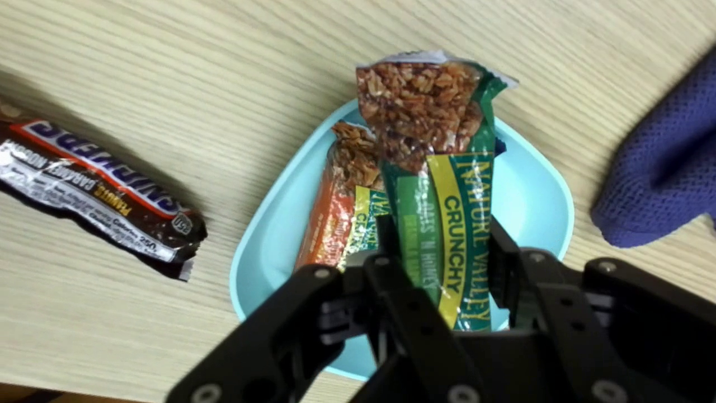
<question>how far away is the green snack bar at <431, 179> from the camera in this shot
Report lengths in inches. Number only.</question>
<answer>5.4</answer>
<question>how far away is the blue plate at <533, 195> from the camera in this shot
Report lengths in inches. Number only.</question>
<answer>10.3</answer>
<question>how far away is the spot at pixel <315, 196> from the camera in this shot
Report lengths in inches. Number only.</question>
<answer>9.0</answer>
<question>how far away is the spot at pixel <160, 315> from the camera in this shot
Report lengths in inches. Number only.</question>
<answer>10.2</answer>
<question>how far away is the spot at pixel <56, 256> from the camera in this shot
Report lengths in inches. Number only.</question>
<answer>9.0</answer>
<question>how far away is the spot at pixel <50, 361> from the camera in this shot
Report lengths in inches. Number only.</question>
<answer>10.2</answer>
